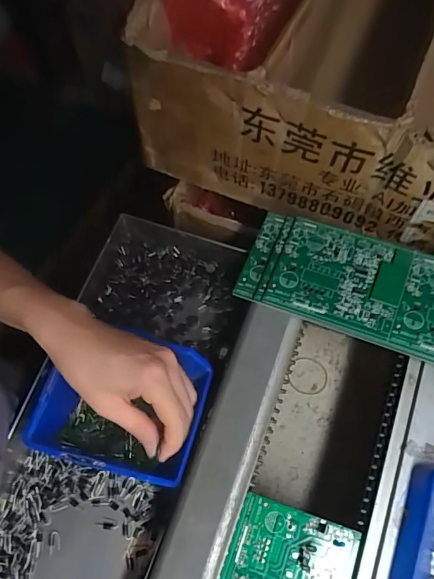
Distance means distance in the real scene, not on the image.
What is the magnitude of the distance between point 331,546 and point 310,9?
44.2cm

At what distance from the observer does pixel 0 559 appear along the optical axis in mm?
342

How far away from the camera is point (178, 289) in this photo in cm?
47.3

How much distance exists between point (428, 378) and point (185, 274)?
251 millimetres

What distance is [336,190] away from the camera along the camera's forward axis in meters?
0.448

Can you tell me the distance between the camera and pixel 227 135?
0.444 m

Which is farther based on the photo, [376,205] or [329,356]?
[329,356]

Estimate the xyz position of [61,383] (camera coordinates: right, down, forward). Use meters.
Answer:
(-0.140, 0.086, 0.386)

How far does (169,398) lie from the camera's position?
29.2 cm

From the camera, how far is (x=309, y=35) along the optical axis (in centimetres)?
45.9

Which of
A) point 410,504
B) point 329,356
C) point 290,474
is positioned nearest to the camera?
point 410,504

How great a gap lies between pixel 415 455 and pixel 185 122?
1.172 ft

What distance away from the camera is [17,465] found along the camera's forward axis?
1.256 feet

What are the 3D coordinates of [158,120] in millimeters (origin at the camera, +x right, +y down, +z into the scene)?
(-56, -155, 462)

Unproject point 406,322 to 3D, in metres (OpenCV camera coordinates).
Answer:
(0.158, 0.031, 0.376)

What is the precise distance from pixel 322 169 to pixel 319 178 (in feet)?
0.047

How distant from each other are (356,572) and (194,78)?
1.344ft

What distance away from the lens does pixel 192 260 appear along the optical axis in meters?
0.475

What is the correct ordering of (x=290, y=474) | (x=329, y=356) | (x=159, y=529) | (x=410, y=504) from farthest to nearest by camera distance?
1. (x=329, y=356)
2. (x=290, y=474)
3. (x=159, y=529)
4. (x=410, y=504)

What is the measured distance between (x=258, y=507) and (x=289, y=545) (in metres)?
0.037

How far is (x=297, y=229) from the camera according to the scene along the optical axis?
0.424 metres

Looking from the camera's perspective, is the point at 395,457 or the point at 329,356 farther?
the point at 329,356
